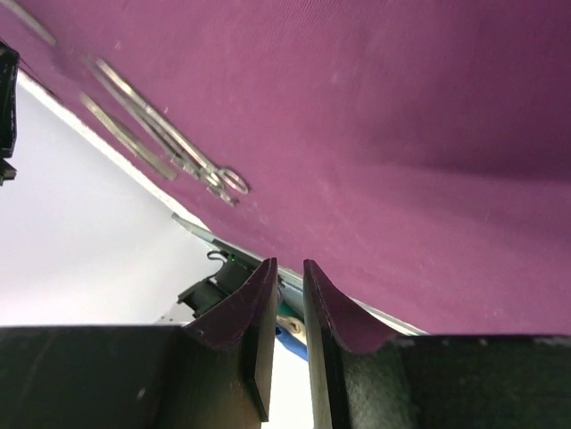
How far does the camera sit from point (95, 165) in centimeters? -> about 73.3 cm
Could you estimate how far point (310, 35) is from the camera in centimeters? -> about 10.9 cm
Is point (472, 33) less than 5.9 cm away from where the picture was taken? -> no
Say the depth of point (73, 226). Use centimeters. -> about 73.6 cm
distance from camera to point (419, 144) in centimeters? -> about 12.1 cm
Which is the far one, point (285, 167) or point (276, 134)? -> point (285, 167)
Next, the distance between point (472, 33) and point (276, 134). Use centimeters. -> about 11.1 cm
